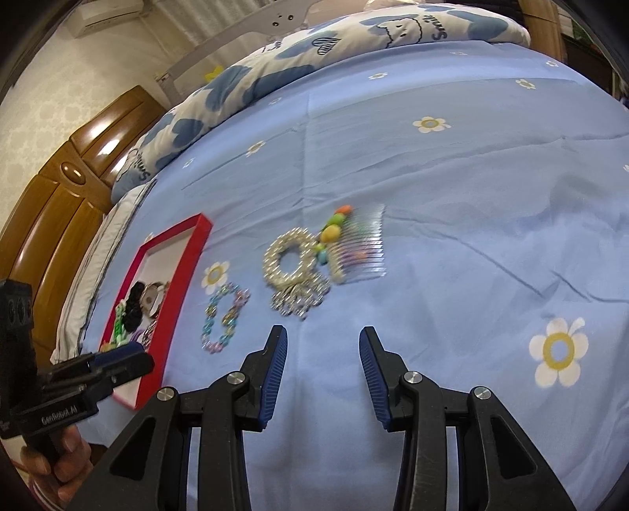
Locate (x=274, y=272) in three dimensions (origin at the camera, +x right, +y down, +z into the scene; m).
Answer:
(-0.040, 0.002, 0.214)

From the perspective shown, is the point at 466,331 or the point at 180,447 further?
the point at 466,331

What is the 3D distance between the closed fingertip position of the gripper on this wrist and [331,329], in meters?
0.04

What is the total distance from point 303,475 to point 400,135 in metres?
0.36

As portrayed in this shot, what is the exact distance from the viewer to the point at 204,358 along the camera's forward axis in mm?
205

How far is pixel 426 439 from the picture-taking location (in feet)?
0.16

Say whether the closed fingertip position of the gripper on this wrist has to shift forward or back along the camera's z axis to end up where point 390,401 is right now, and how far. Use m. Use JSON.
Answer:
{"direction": "back", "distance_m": 0.060}

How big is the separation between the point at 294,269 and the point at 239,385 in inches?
5.83

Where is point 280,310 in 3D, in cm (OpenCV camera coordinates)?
(-3.3, 3.3, 19.9)

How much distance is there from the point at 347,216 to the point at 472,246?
0.12m

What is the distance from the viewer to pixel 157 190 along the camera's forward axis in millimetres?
655

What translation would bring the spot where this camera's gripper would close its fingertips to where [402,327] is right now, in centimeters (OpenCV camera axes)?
(5.4, 0.1, 2.2)

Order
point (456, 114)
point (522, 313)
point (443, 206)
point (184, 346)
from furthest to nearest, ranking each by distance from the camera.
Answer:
1. point (456, 114)
2. point (184, 346)
3. point (443, 206)
4. point (522, 313)

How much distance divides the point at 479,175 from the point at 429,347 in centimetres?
17.3

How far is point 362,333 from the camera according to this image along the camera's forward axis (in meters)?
0.12

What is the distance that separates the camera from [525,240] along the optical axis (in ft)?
0.45

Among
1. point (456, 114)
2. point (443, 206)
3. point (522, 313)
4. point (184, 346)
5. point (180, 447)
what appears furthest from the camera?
point (456, 114)

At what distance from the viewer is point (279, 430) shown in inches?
5.49

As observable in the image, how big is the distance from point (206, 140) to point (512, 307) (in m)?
0.90

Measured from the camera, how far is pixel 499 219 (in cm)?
15.6

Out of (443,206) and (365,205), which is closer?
(443,206)

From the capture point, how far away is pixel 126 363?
12.6 cm

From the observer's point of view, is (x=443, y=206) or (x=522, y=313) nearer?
(x=522, y=313)

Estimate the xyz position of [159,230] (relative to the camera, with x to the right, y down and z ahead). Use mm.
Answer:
(-355, -87, 445)

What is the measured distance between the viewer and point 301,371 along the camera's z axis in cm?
16.2

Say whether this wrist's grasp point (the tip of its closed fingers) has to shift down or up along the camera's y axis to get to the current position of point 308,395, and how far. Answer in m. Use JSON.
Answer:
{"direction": "down", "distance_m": 0.049}

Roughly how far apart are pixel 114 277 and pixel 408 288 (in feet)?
2.22
